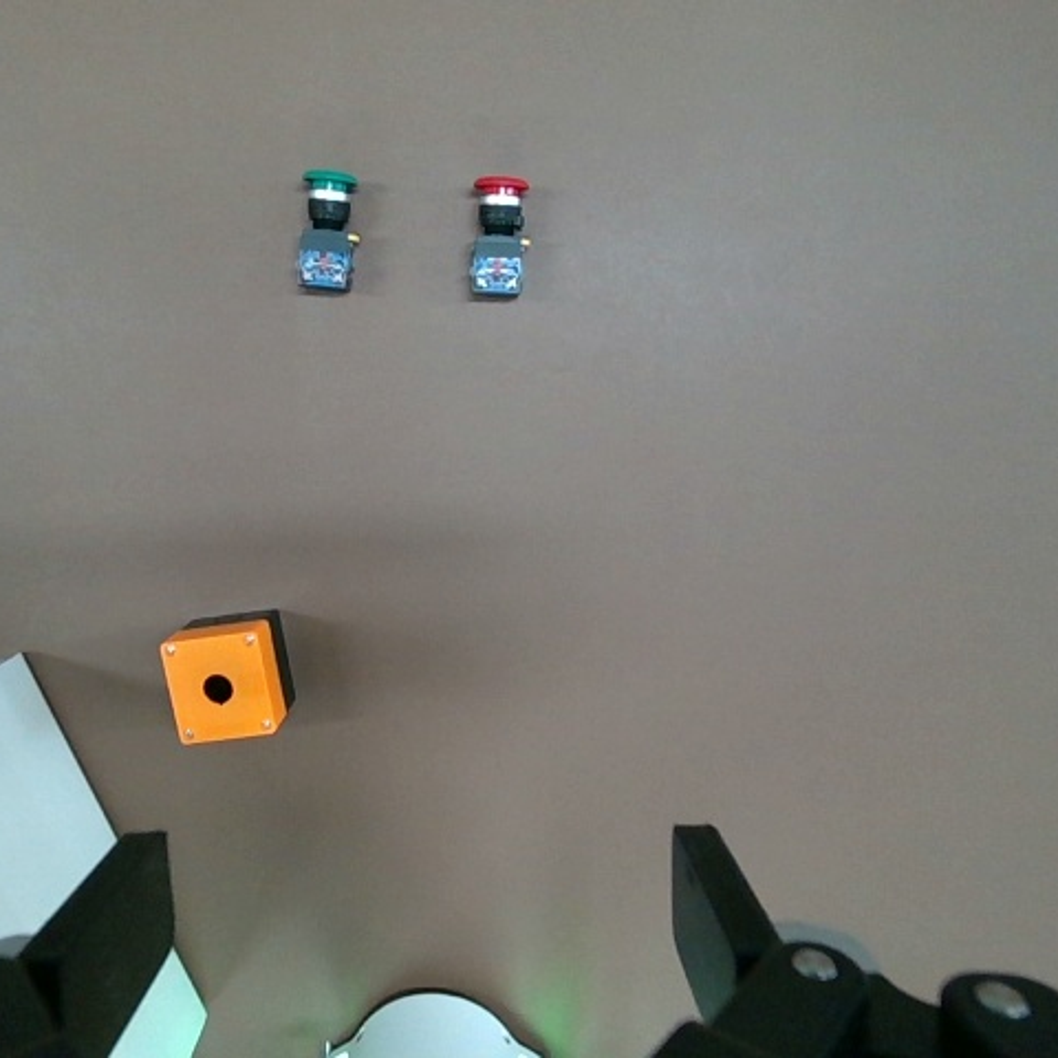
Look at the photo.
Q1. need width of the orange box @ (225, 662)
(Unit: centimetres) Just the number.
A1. 8.4

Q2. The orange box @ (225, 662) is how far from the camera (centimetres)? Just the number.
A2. 60.9

